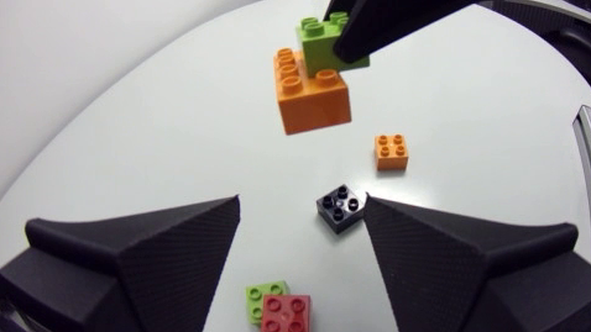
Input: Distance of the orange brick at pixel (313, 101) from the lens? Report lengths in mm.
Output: 118
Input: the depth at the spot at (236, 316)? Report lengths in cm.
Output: 20.6
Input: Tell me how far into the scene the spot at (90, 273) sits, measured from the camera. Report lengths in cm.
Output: 4.8
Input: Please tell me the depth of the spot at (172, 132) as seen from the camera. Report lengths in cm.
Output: 37.4
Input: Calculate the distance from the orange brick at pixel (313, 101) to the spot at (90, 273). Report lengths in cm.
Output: 10.3
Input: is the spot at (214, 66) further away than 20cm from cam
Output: yes
